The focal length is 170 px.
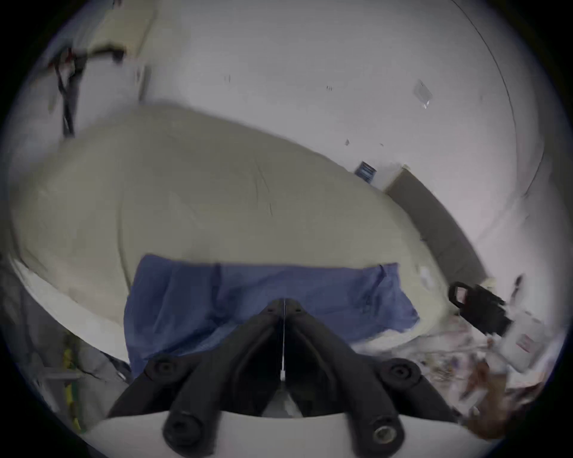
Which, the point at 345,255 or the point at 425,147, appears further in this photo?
the point at 425,147

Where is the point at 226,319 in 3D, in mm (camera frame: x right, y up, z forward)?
(-83, -125, 204)

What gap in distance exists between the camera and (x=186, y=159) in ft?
1.250

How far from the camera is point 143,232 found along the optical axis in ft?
0.702

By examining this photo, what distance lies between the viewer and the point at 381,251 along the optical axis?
56.5cm

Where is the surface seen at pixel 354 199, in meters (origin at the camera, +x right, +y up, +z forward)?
(0.327, 0.144, 0.769)

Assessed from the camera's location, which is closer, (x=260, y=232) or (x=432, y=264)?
(x=260, y=232)

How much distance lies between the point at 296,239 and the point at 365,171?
126.7cm

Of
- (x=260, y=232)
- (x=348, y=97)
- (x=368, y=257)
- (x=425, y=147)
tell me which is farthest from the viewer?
(x=425, y=147)

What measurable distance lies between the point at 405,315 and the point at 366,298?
0.144 meters

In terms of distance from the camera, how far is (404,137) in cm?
107.1

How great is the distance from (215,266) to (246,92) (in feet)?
3.693

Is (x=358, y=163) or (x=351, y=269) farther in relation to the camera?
(x=358, y=163)

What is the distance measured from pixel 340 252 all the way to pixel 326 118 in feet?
3.361

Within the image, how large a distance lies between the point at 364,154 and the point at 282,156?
2.845 ft

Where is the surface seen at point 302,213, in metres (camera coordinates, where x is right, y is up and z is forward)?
(0.043, 0.044, 0.461)

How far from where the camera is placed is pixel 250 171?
18.99 inches

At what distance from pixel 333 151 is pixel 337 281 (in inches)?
44.26

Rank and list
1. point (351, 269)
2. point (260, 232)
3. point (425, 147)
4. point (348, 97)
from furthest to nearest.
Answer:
point (425, 147)
point (348, 97)
point (351, 269)
point (260, 232)

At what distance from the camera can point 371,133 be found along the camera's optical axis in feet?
3.518

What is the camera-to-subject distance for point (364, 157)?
1224 mm

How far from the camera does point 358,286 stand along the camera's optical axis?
14.05 inches

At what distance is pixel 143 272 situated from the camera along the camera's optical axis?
18.0cm
